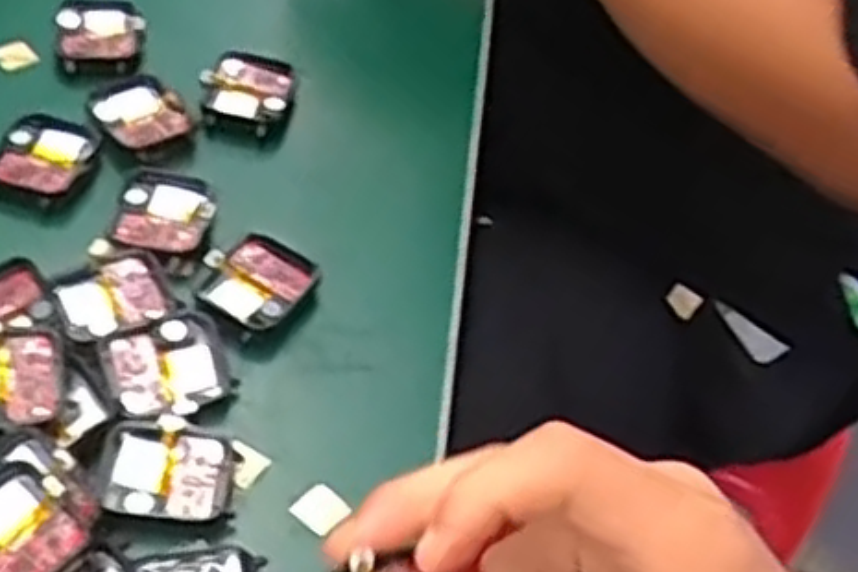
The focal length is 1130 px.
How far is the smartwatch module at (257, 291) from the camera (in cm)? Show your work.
Opposite edges: (206, 258), (296, 316)
Physical size ~ 4.1 cm
Apparent size = sqrt((296 - 206)**2 + (316 - 258)**2) = 107 px
Depth = focal length * physical size / apparent size = 1130 * 4.1 / 107 = 43.3 cm
